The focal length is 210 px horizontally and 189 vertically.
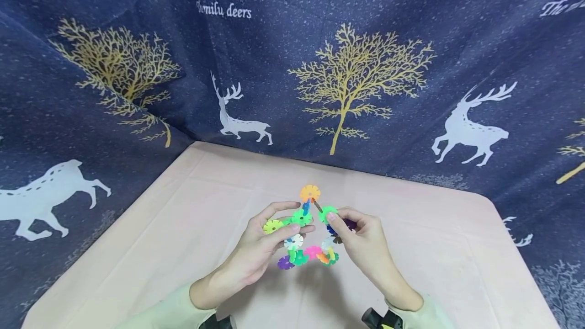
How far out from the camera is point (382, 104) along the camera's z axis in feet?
1.663

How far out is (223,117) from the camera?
58.7 cm

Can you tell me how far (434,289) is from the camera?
463 millimetres

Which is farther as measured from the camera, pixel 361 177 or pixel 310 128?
pixel 361 177

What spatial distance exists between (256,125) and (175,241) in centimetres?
37.6

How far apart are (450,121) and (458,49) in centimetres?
20.0

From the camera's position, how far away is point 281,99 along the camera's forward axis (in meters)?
0.508

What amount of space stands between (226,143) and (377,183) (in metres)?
0.523

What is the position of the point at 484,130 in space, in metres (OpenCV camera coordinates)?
(0.467, -0.095, 0.526)

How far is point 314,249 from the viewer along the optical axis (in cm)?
36.0

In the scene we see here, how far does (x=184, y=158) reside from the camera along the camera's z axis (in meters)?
0.700

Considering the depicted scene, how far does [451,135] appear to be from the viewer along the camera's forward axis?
55.9 centimetres

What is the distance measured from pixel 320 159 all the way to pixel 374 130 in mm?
196

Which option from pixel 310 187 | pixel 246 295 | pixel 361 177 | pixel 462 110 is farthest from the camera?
pixel 361 177

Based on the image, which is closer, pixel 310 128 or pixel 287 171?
pixel 310 128

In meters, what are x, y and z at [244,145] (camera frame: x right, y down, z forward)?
(-0.169, -0.074, 0.726)

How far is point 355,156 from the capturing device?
2.108 feet

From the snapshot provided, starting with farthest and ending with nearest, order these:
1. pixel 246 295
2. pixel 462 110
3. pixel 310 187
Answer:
pixel 462 110, pixel 246 295, pixel 310 187

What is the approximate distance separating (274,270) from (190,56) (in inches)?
23.66

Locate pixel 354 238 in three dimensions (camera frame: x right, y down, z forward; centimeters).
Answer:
(8.7, 11.6, 30.6)

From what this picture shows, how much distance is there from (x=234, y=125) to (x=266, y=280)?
1.413ft

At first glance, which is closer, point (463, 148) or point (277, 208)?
point (277, 208)

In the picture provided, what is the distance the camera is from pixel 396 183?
2.229 ft
